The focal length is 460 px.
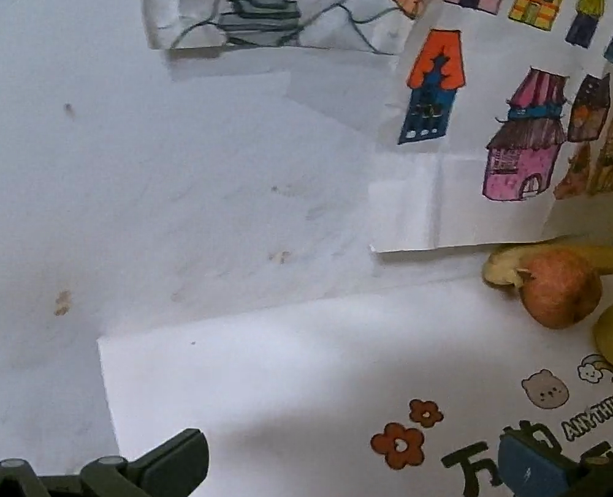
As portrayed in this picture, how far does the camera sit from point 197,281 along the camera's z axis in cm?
29.0

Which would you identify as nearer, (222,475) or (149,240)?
(222,475)

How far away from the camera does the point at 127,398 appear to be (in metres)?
0.244

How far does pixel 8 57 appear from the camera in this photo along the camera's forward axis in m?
0.171

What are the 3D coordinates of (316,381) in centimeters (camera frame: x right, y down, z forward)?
(0.6, 8.1, 26.9)

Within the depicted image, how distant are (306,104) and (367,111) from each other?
40 mm

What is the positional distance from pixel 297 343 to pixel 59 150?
189 millimetres

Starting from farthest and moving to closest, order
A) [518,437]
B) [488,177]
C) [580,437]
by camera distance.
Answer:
1. [488,177]
2. [580,437]
3. [518,437]

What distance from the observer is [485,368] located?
29.2 centimetres

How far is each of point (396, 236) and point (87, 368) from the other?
238mm

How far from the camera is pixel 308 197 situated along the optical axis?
0.942ft

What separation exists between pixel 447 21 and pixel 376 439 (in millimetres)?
253

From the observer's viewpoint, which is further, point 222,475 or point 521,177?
point 521,177

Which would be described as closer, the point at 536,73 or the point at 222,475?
the point at 222,475

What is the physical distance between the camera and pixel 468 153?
310 mm

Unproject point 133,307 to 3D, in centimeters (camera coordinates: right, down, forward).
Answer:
(-11.3, 3.5, 28.0)

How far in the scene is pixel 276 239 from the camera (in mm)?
296

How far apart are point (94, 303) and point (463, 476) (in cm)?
24.7

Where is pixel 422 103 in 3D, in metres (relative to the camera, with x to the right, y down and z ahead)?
(0.072, -0.095, 0.275)

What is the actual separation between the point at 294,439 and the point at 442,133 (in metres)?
0.218

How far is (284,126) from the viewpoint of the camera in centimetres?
25.4

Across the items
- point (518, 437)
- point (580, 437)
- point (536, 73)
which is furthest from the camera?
point (536, 73)

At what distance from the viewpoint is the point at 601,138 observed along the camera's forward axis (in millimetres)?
344
